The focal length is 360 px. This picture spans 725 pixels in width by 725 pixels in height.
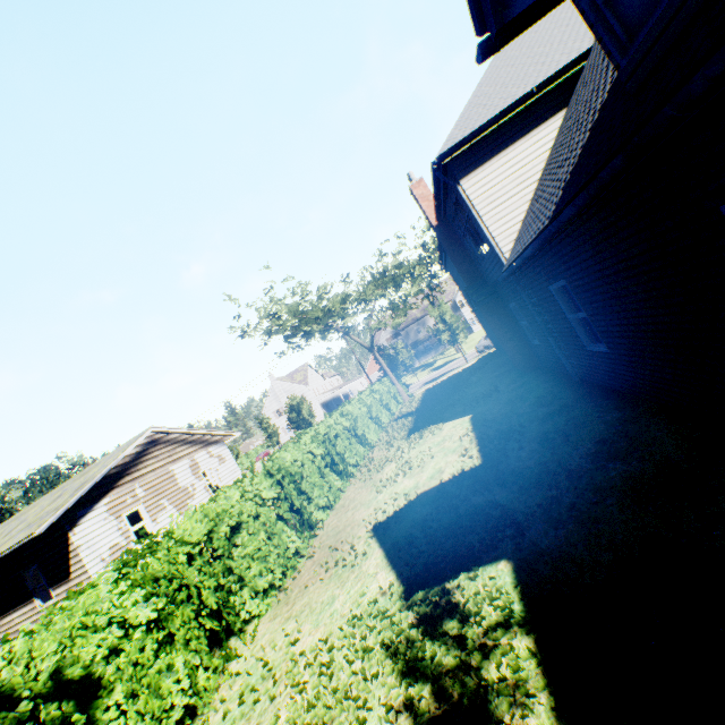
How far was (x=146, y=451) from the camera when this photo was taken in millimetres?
18062

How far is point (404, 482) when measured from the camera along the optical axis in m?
9.90

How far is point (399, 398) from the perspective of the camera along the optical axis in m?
29.7

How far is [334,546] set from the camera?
8.34m

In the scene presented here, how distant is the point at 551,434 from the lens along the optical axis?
7.32m

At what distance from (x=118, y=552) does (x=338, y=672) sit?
14.4 meters

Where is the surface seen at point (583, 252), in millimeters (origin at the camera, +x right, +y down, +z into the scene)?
(3360, -1676, 5500)

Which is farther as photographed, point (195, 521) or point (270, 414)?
point (270, 414)

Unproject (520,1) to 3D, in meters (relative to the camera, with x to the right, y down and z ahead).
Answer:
(1.65, -3.77, 3.79)

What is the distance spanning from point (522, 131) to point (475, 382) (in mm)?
11054

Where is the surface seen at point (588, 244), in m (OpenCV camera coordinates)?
(3.27, -1.71, 5.24)

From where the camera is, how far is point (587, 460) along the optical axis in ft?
18.6

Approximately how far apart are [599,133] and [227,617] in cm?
914

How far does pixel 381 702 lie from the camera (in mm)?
3721

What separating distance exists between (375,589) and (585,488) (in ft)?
11.5

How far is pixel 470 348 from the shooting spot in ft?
168

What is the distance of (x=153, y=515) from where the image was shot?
16609 millimetres

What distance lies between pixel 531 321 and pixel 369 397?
40.3 feet

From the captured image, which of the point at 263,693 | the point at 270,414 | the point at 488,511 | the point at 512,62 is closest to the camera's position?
the point at 263,693

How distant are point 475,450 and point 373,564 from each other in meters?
4.00

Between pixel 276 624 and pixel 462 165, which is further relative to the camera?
pixel 462 165

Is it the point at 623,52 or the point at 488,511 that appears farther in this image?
the point at 488,511

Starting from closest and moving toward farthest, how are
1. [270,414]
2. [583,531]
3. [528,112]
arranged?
1. [583,531]
2. [528,112]
3. [270,414]
